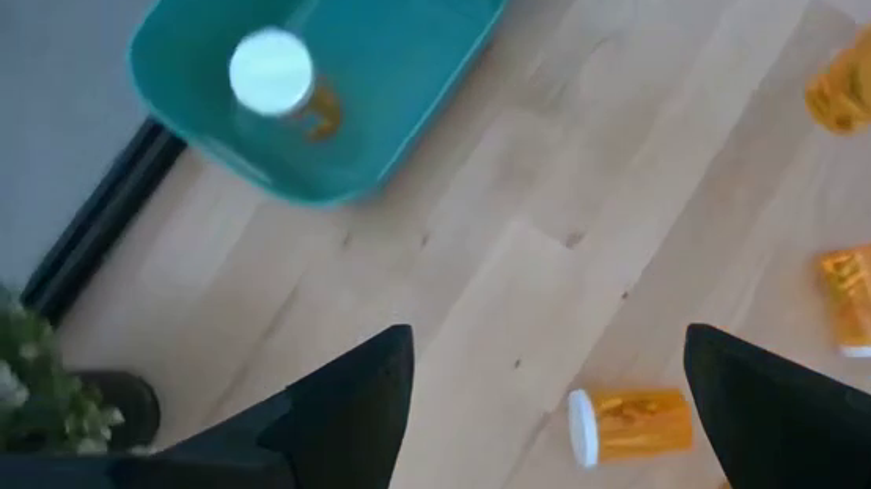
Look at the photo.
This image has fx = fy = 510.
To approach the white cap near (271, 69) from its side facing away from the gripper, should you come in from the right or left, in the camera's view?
left
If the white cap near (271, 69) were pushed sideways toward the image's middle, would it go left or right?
right
